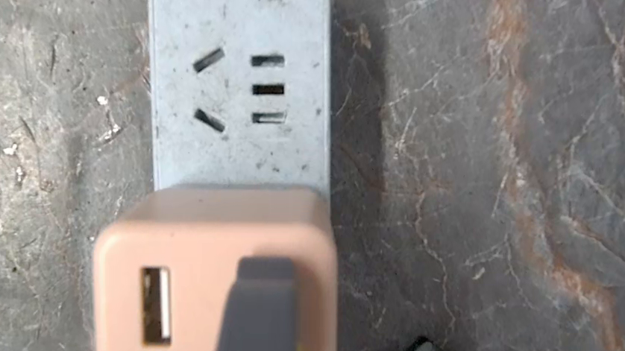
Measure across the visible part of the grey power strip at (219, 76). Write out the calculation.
Physical span ≈ 4.4 cm
Edges: (150, 76), (329, 76)
Apparent span = 329 - 150 = 179 px
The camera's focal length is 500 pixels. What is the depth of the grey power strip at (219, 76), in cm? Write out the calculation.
Depth = focal length · physical span / apparent span = 500 · 4.4 / 179 = 12.3 cm
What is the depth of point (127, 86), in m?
0.151
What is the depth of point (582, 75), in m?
0.141
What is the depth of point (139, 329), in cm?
8.3
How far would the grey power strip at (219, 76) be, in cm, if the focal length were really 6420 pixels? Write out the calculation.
Depth = focal length · physical span / apparent span = 6420 · 4.4 / 179 = 157.8 cm
